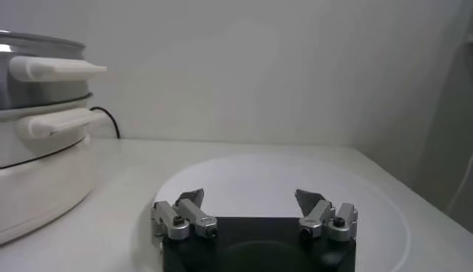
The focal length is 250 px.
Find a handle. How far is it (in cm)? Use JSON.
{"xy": [32, 69], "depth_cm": 23.3}
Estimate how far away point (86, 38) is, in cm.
59.8
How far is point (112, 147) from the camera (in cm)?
58.5
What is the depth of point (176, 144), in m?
0.623
